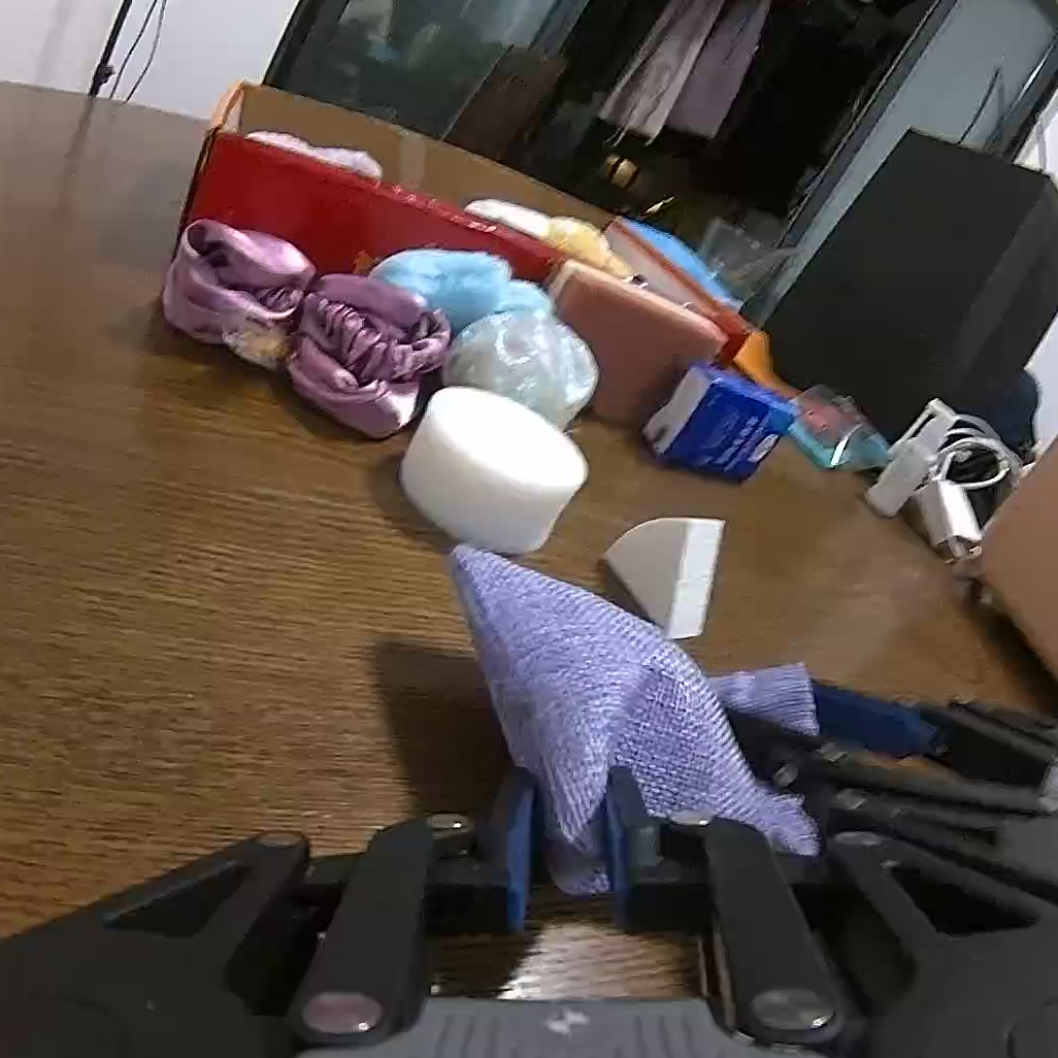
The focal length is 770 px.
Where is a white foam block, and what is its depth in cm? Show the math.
Pixel: (662, 559)
Endpoints: (606, 561), (711, 582)
Apparent size = √((711 − 606)² + (582 − 561)²) = 107 px
Actual size ≈ 4.1 cm
Depth = focal length × actual size / apparent size = 770 × 4.1 / 107 = 29.5 cm
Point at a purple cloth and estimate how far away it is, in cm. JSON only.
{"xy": [369, 336], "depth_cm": 27.4}
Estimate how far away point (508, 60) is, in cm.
150.3
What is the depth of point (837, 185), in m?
2.167
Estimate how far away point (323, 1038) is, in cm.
5.5
